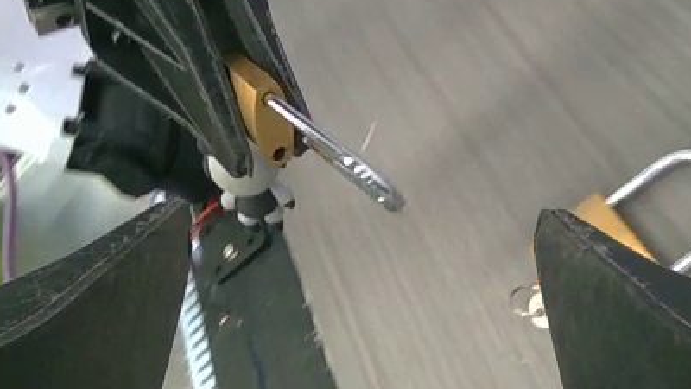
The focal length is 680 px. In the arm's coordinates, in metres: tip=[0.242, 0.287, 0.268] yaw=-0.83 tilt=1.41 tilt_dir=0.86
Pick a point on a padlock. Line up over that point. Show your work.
Padlock: pixel (598, 210)
Spot straight below the gripper: (670, 375)
Gap right in the image ≈ -0.016 m
Gap up in the image ≈ 0.085 m
Image right, in the arm's axes = (cos(yaw), sin(yaw)) = (cos(-0.83), sin(-0.83)) = (0.675, -0.738)
Image up, in the arm's axes = (-sin(yaw), cos(yaw)) = (0.738, 0.675)
Move = gap right × image right + gap up × image up = -0.016 × (0.675, -0.738) + 0.085 × (0.738, 0.675) = (0.052, 0.069) m
New position = tip + move = (0.242, 0.287) + (0.052, 0.069) = (0.294, 0.356) m
Distance to move = √(0.052² + 0.069²) = 0.086 m
Already lined up (within 0.02 m)? 0.086 ≥ 0.02, so no
